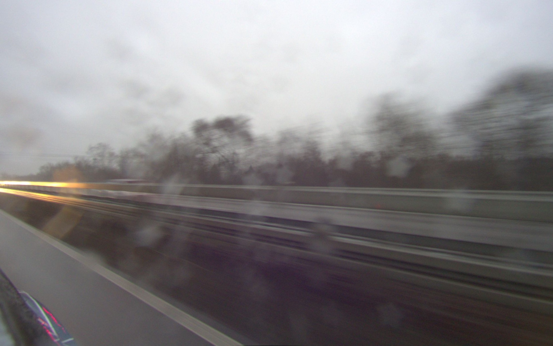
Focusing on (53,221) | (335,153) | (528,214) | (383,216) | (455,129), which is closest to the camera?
(528,214)

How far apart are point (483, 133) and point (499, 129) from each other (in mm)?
936

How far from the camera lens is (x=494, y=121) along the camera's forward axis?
52.7 feet

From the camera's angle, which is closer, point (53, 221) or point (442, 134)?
point (53, 221)

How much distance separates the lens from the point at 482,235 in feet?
8.44

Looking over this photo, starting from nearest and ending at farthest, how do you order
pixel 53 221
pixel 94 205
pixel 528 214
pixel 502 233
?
pixel 528 214 < pixel 502 233 < pixel 94 205 < pixel 53 221

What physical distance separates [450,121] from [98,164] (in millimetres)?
58411

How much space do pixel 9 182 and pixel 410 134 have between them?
28.2 m

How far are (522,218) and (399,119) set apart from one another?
20.4 m

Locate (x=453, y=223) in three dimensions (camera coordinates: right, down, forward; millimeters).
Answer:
(1620, 442, 2570)

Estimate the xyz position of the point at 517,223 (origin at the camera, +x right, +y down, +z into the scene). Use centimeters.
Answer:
(199, 40, 234)

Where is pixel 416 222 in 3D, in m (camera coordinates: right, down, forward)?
(1.42, 0.48, 2.84)

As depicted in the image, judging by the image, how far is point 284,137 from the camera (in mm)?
29972

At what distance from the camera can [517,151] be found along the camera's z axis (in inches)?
718

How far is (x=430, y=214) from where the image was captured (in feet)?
8.94

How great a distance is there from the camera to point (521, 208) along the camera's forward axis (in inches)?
91.1

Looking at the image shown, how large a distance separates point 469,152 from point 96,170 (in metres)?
61.1

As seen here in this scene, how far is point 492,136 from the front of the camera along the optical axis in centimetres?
1580

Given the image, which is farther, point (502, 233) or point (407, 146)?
point (407, 146)

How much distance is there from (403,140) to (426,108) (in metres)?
3.10

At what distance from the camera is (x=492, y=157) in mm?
17238

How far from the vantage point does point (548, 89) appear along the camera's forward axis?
13810 millimetres

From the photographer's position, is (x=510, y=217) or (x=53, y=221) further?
(x=53, y=221)
